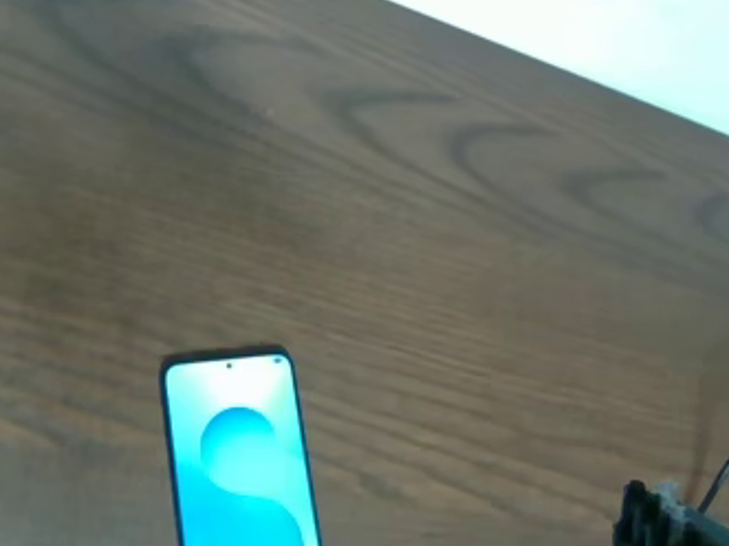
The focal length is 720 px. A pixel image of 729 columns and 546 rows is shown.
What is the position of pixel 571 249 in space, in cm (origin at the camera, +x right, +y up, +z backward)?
(14.9, 1.7, -54.1)

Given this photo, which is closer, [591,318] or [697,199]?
[591,318]

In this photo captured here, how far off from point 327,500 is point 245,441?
0.059 metres

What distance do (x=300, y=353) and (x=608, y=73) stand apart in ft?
1.193

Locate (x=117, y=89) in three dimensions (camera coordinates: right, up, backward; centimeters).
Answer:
(-14.6, 10.9, -41.1)

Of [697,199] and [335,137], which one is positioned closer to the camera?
[335,137]

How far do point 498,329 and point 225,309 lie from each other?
18.9 cm

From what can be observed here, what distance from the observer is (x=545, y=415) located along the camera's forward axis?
19.12 inches

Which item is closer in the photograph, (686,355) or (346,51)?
(346,51)

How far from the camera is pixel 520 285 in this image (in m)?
0.509

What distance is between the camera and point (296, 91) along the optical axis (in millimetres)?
469

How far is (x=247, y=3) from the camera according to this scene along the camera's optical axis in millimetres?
473

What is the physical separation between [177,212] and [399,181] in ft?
0.513

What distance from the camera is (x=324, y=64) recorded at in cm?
48.8

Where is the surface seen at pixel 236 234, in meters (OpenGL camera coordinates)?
(-0.076, 0.023, -0.419)

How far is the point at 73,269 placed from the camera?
0.368 meters

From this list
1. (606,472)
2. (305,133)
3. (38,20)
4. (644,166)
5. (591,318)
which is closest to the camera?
(38,20)

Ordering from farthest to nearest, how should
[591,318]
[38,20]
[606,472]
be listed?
[591,318] → [606,472] → [38,20]

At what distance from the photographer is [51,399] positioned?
345mm

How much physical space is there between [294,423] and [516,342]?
175 mm

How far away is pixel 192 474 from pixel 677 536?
312mm

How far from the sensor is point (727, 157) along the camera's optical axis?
665 millimetres

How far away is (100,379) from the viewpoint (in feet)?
1.177
